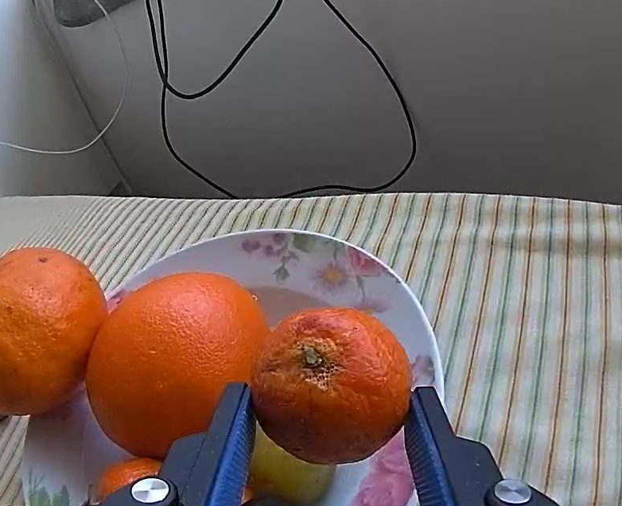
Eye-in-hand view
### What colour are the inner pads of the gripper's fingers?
The inner pads of the gripper's fingers are blue.

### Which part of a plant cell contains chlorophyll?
Chlorophyll is contained in the chloroplasts of a plant cell.

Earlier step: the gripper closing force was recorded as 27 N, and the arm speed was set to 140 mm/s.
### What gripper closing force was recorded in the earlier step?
The recorded gripper closing force was 27 N.

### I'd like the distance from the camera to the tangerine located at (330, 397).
roughly 101 millimetres

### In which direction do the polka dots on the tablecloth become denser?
The tablecloth has stripes rather than polka dots.

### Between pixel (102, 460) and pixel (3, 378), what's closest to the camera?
pixel (3, 378)

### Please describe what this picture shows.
A gripper holds a wrinkled orange citrus fruit above a floral plate of other fruit, which rests on a striped cloth near a wall with hanging cables.

